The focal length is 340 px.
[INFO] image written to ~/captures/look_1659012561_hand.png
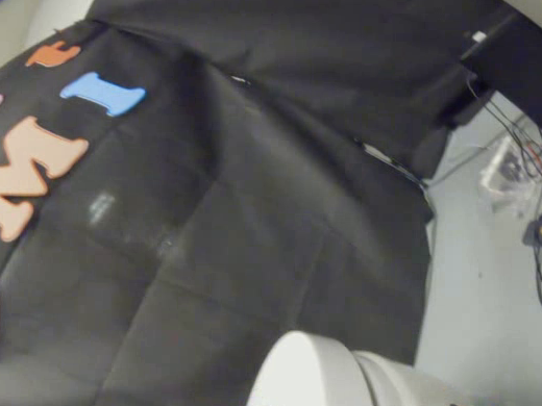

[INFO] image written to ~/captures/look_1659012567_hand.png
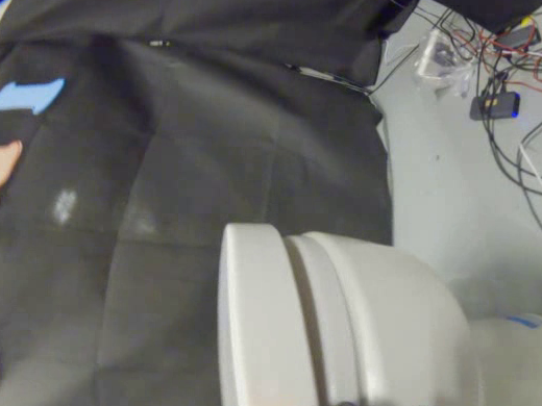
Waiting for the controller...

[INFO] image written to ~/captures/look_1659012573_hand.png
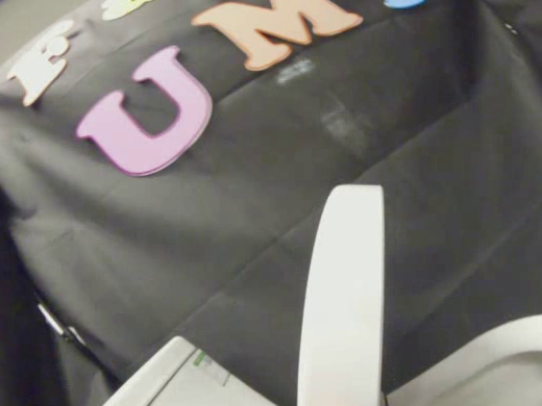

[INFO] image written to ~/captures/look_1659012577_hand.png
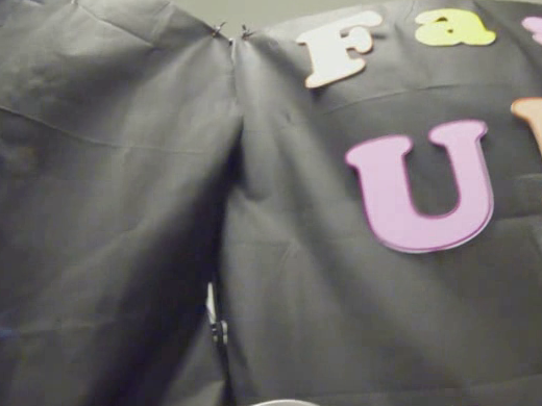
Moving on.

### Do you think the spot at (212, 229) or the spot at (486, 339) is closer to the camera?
spot at (486, 339)

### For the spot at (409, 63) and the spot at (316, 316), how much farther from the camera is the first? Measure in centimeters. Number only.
13

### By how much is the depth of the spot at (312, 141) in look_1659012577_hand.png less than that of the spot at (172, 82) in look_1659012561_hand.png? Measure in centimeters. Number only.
19

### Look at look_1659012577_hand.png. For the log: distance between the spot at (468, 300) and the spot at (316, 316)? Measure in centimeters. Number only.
30

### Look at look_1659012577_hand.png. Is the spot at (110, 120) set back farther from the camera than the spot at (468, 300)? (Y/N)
Y.

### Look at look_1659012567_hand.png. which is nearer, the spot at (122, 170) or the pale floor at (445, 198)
pale floor at (445, 198)

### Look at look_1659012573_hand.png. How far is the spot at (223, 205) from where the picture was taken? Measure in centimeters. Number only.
69

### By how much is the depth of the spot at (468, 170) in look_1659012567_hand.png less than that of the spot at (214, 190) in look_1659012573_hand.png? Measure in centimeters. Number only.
22

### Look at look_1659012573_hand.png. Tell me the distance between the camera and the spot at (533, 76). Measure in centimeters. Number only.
71

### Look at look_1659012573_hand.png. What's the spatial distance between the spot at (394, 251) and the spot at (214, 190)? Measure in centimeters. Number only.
40

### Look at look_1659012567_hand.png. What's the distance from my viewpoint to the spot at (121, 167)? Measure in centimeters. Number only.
75

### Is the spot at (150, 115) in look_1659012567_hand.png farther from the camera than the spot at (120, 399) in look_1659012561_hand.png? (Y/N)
Y.

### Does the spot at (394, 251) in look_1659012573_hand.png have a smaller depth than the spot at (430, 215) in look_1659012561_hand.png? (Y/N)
Y.

